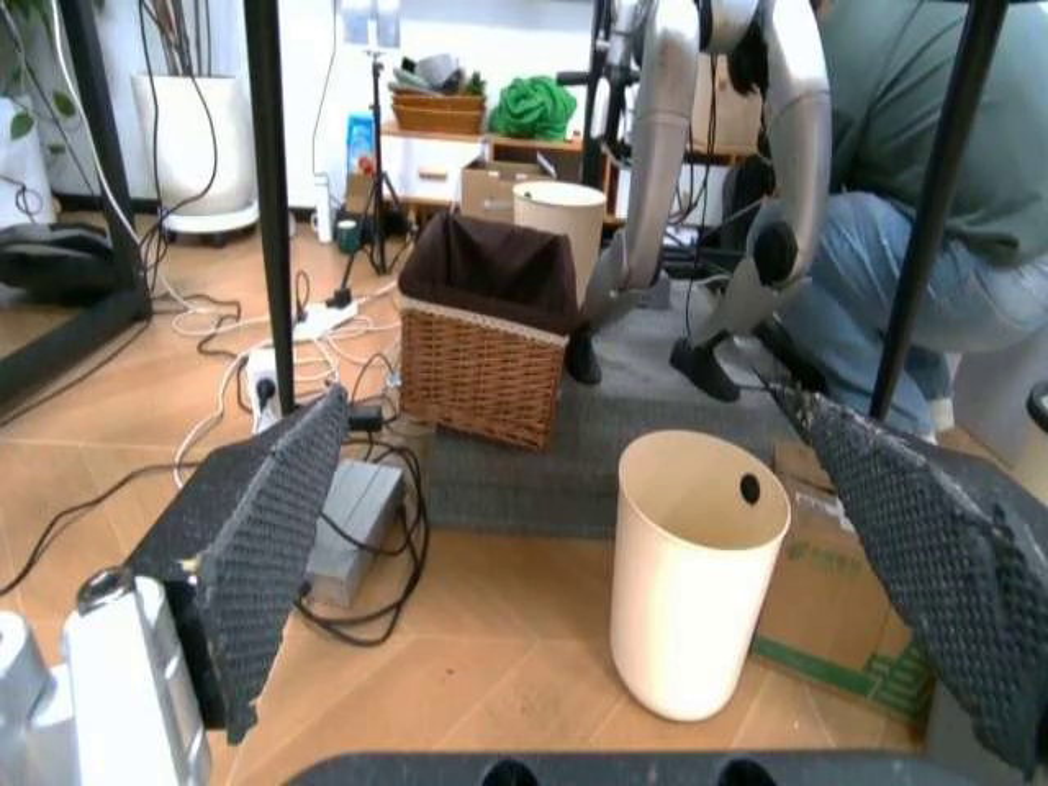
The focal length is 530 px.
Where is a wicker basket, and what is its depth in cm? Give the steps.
Pixel: (482, 375)
Endpoints: (402, 357), (557, 393)
Span in pixels = √((557 − 402)² + (393 − 357)²) = 159 px
Actual span ≈ 29.4 cm
Depth = focal length × actual span / span in pixels = 530 × 29.4 / 159 = 98.0 cm
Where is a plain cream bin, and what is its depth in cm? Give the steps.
Pixel: (690, 655)
Endpoints: (615, 572), (769, 580)
Span in pixels = √((769 − 615)² + (580 − 572)²) = 154 px
Actual span ≈ 19.6 cm
Depth = focal length × actual span / span in pixels = 530 × 19.6 / 154 = 67.5 cm
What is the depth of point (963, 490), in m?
0.088
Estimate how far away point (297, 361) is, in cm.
153.4
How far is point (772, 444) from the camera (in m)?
1.121
